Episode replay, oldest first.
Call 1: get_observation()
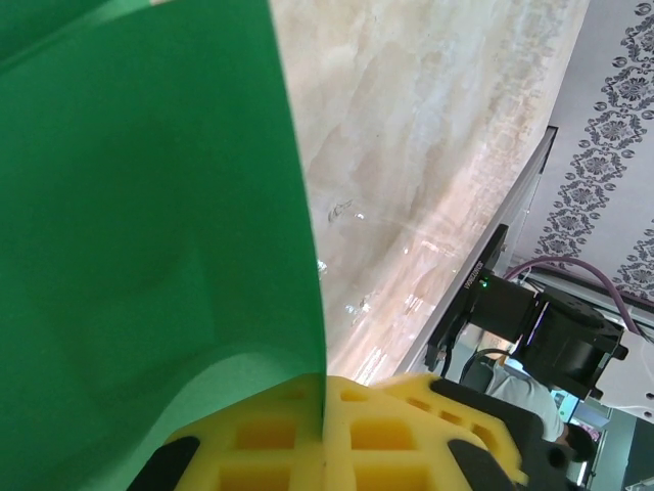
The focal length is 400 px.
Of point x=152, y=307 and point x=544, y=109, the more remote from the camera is point x=544, y=109.
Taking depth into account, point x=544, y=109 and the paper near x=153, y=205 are 18.6 inches apart.
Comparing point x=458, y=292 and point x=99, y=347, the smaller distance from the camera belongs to point x=99, y=347.
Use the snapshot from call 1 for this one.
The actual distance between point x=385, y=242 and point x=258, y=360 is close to 3.8 inches.
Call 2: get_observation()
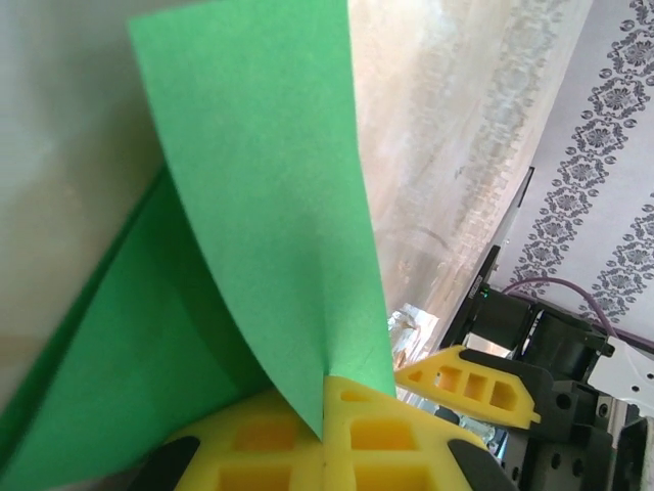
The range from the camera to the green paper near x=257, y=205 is 2.3 inches.
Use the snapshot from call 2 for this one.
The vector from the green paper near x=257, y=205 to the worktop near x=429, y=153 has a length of 3.4 inches.
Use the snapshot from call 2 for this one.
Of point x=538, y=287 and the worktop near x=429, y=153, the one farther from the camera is point x=538, y=287.
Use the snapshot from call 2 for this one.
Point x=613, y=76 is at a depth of 21.9 inches.
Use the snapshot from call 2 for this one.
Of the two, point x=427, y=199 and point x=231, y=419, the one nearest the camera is point x=231, y=419.
